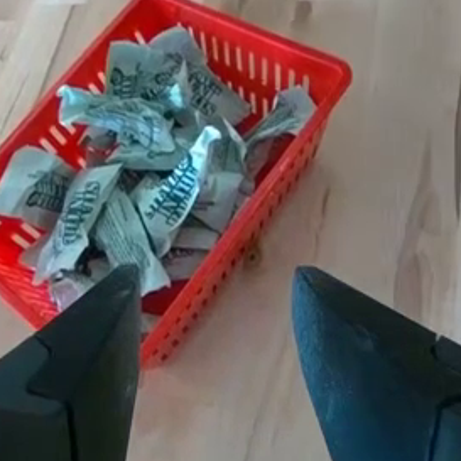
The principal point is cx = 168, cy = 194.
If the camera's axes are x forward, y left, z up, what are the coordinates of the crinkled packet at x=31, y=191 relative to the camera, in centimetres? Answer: [23.6, 5.9, 0.1]
